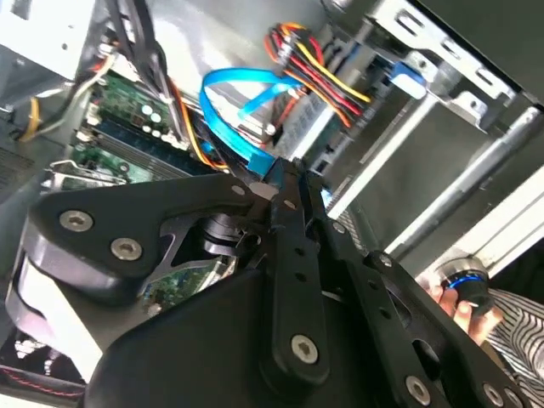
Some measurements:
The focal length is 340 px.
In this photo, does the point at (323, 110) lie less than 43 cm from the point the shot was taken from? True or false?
true
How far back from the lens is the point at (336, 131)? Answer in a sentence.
The camera sees the point at (336, 131) at a depth of 18.2 cm.
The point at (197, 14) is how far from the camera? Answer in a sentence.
The point at (197, 14) sits 28.1 cm from the camera.
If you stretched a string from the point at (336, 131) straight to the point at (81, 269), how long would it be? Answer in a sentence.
distance from the point at (336, 131) to the point at (81, 269) is roughly 14.7 cm
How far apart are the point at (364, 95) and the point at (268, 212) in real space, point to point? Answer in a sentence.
The segment joining the point at (364, 95) and the point at (268, 212) has a length of 9.0 cm.
